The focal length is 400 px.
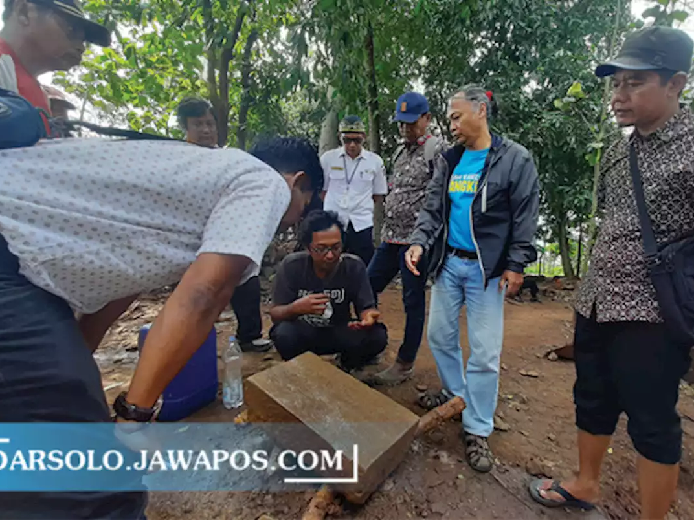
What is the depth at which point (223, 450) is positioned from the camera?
2.30 meters

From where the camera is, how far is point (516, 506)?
197cm

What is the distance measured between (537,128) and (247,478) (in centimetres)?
659

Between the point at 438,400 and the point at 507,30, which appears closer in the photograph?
the point at 438,400

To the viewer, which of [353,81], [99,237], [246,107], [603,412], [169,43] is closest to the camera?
[99,237]

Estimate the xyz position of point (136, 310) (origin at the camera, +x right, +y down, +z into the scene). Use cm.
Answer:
(-263, 63, 499)

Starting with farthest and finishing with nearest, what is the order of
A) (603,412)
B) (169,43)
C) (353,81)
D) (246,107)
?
(246,107)
(169,43)
(353,81)
(603,412)

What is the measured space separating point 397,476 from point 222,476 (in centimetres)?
92

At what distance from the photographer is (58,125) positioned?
1.26 m

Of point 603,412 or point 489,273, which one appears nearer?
point 603,412

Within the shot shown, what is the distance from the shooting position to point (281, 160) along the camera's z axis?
5.10 ft

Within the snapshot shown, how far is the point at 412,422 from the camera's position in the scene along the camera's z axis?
79.2 inches

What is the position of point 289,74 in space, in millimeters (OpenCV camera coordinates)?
(-664, -2118, 4590)

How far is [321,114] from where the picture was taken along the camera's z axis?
653 cm

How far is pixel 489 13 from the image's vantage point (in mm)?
6295

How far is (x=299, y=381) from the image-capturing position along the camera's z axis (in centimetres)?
224

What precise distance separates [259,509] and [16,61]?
2.28m

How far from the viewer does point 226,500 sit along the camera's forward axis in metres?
1.94

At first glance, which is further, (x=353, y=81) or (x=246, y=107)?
(x=246, y=107)

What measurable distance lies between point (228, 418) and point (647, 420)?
2.25 meters

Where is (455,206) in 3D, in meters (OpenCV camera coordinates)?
(0.65, -0.32, 2.42)

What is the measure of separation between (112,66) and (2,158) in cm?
585

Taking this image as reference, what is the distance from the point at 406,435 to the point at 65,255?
1.65 m
